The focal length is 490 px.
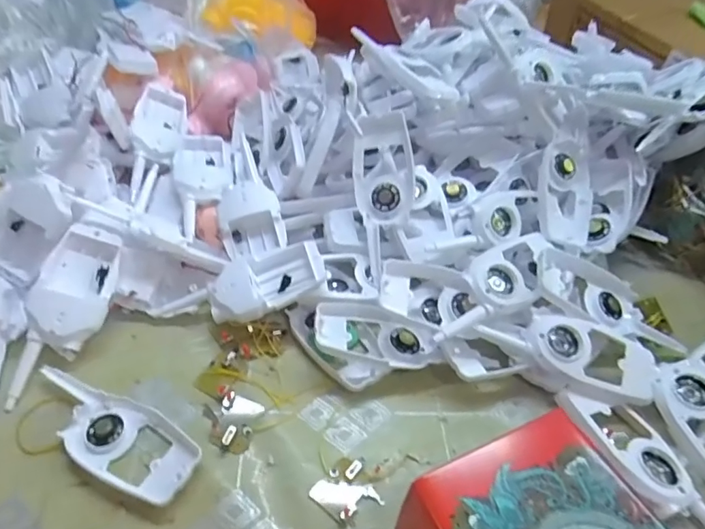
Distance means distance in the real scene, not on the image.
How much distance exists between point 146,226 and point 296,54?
1.410 feet

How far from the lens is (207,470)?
0.376 meters

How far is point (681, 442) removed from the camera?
41.2 cm

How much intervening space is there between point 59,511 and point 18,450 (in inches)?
2.48

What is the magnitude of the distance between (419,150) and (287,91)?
7.75 inches

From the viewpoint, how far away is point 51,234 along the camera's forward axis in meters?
0.448

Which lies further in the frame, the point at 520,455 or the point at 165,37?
the point at 165,37

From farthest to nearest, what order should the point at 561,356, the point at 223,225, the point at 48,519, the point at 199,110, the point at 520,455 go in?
the point at 199,110, the point at 223,225, the point at 561,356, the point at 48,519, the point at 520,455

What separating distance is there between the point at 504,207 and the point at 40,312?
0.433 m

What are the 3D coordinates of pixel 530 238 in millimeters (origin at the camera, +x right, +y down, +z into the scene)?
(168, -24, 479)

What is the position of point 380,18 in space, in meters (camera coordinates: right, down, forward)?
(0.044, -0.402, 0.811)

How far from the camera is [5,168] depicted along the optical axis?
54.8 cm

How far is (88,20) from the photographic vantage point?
0.692m

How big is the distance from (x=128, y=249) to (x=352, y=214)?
0.735 feet

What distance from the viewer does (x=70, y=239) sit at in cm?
44.3

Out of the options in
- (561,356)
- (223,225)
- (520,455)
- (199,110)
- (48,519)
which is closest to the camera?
(520,455)

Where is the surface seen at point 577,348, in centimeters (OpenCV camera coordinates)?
(19.0, 7.1, 43.1)

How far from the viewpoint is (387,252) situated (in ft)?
1.640

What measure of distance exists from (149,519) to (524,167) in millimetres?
478

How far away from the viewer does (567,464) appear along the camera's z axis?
0.305 metres

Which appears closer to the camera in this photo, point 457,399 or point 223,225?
point 457,399

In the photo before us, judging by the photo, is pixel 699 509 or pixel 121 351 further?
pixel 121 351

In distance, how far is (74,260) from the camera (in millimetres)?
447
